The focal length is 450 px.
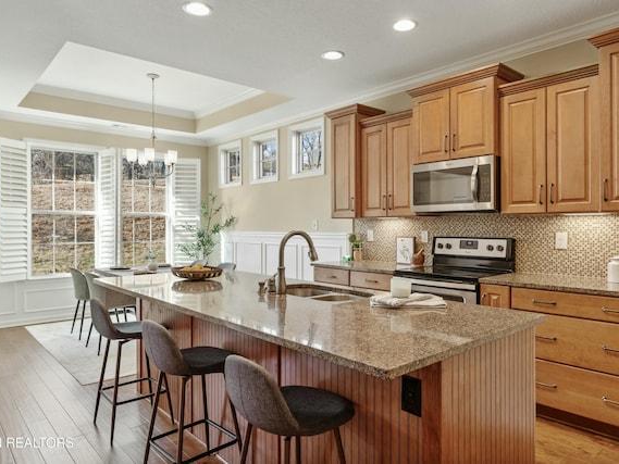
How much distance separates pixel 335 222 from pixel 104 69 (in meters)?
3.05

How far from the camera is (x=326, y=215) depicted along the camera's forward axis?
5316 mm

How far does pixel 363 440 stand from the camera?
66.4 inches

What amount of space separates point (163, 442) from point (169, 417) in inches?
13.6

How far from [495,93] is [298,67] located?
1.70 metres

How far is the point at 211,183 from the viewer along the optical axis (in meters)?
7.51

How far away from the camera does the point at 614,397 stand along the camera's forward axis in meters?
2.54

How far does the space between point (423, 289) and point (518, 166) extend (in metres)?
1.16

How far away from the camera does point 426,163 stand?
381 centimetres

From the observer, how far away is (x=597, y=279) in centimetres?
302

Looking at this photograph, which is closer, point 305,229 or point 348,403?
point 348,403

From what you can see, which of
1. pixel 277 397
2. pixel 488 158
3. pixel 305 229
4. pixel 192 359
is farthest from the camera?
pixel 305 229

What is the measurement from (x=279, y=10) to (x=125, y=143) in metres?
4.58

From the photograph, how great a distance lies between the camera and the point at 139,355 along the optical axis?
346 cm

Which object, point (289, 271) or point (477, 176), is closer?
point (477, 176)

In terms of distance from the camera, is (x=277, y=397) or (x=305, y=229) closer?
(x=277, y=397)

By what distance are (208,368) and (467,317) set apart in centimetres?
119

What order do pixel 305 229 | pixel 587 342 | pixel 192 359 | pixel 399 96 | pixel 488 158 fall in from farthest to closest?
pixel 305 229
pixel 399 96
pixel 488 158
pixel 587 342
pixel 192 359

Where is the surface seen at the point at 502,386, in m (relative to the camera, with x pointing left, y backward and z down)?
(-0.74, -1.71, 0.60)

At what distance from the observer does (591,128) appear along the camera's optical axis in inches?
113

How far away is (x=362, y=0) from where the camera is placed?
2825 millimetres

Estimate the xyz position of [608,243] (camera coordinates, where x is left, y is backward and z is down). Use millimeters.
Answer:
(-2084, -3057, 83)

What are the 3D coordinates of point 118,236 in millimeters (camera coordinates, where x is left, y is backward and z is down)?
(2771, -6576, 63)
